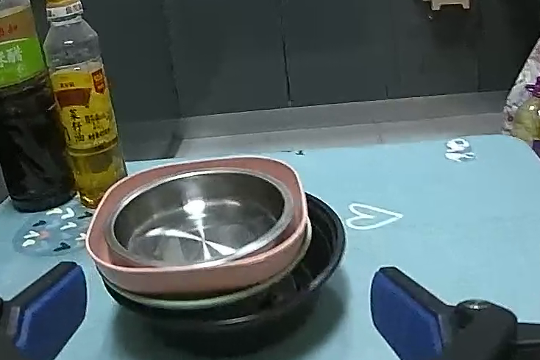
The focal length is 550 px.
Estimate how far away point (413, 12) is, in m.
1.677
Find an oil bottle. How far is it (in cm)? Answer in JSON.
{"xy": [69, 46], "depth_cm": 48.3}
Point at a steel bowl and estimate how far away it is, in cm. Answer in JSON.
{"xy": [212, 216], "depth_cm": 39.0}
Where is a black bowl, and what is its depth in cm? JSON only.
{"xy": [245, 325], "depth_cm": 30.4}
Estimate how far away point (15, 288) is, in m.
0.430
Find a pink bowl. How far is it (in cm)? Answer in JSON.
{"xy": [159, 282], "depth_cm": 30.0}
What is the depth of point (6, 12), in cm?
47.8
